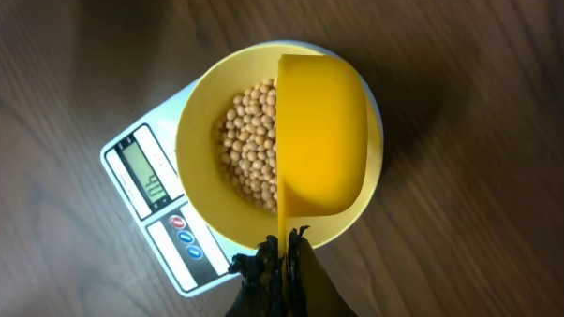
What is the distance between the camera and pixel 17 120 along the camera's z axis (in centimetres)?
28.3

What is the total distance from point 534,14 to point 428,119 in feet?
0.340

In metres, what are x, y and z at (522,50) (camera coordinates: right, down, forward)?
(0.178, -0.080, 0.226)

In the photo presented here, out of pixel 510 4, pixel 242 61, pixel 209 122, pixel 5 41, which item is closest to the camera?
pixel 242 61

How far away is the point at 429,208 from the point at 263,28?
19.8 cm

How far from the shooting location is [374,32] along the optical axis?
237mm

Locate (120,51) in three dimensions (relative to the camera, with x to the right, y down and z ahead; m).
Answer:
(-0.144, -0.095, 0.264)

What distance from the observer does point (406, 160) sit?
0.243m

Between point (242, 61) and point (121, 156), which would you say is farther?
point (121, 156)

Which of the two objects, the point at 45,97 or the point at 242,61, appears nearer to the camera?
the point at 242,61

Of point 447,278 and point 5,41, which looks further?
point 5,41

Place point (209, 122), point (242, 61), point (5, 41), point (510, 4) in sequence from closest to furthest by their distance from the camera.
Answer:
point (242, 61), point (209, 122), point (510, 4), point (5, 41)

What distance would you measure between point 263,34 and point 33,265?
1.037 ft

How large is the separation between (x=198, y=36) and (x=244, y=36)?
0.041 metres

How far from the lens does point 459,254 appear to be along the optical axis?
0.805ft

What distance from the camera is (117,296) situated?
287 mm

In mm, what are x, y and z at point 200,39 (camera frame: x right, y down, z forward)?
(-69, -101, 254)

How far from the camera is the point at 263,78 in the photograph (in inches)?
7.78

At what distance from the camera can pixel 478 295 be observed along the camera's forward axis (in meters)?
0.246

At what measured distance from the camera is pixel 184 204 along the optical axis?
0.247 meters

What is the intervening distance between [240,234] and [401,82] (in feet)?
0.550

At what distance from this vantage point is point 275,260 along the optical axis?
8.4 cm

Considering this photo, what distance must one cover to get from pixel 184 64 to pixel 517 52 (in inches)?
10.29
